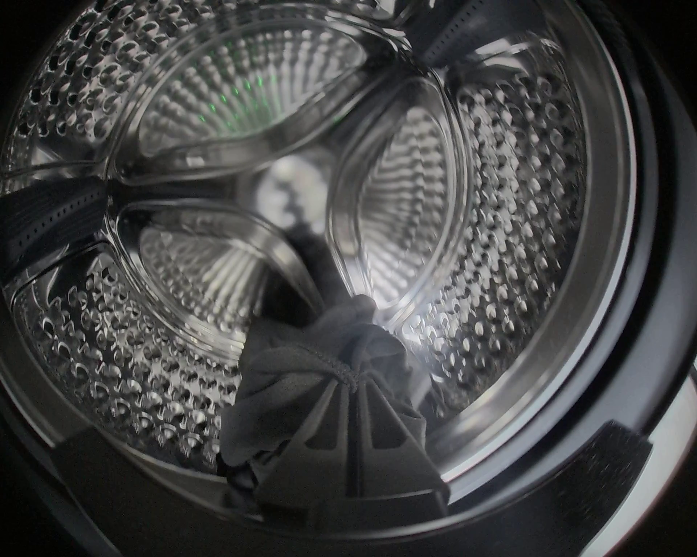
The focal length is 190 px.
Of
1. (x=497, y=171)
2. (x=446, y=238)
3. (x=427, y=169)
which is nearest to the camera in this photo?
(x=497, y=171)

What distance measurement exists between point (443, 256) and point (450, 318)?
9.5 cm

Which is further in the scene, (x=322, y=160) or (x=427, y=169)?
(x=427, y=169)

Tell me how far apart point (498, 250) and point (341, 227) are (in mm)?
197

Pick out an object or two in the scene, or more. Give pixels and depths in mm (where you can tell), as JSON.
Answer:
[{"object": "steel drum", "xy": [509, 219], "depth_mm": 178}, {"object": "dark grey garment", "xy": [289, 377]}]

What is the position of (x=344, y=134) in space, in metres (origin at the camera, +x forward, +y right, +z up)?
(0.176, -0.004, 0.158)

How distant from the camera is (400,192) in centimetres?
22.5

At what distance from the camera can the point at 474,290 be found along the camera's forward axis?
8.86 inches

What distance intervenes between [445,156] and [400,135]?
76mm

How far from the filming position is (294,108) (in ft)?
0.482

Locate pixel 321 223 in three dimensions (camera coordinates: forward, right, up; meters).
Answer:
(0.205, -0.031, 0.060)

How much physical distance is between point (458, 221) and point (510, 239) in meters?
0.087

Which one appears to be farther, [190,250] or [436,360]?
[436,360]

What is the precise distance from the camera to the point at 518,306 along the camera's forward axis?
165 mm

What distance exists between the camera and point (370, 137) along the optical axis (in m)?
0.182

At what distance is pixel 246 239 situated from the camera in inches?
7.68

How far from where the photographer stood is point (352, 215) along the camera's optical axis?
212 millimetres

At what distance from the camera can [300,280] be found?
0.724ft
